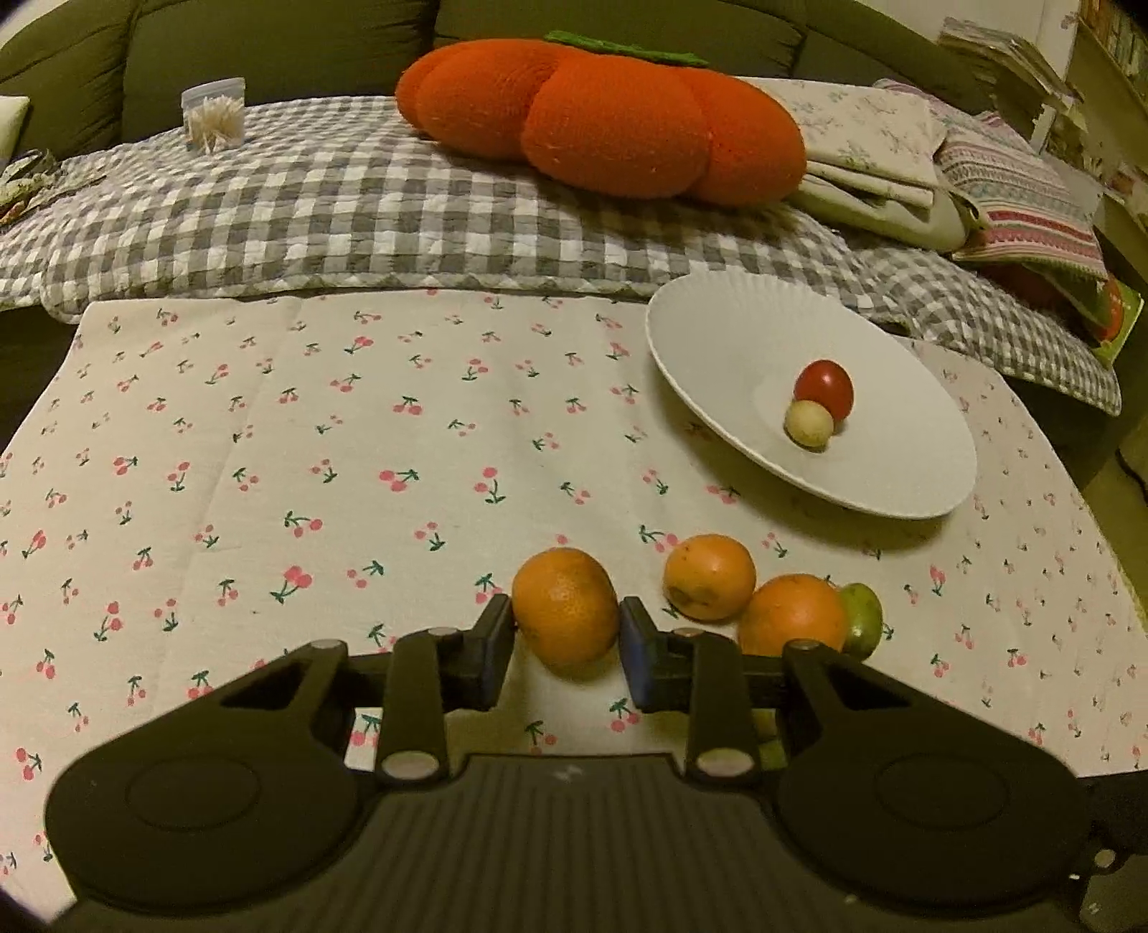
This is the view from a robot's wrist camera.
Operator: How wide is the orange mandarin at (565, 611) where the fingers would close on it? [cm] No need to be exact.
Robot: 3 cm
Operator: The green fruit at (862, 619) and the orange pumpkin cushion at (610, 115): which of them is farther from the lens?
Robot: the orange pumpkin cushion
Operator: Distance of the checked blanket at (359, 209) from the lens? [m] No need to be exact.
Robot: 0.31 m
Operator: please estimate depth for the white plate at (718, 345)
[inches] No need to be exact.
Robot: 12 in
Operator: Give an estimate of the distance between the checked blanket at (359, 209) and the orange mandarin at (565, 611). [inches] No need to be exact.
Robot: 12 in
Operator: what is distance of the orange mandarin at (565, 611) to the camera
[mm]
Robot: 145 mm
